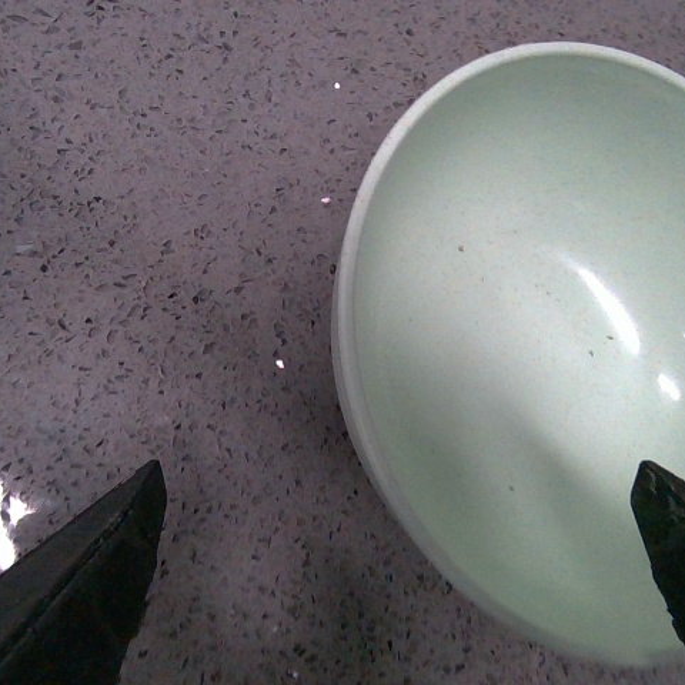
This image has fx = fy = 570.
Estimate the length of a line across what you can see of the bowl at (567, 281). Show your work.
Physical size ≈ 12.2 cm
Edges: (565, 43), (565, 651)
Apparent size = 651 − 43 = 608 px
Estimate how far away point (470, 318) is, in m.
0.164
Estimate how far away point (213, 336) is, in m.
0.148
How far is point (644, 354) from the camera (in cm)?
17.1
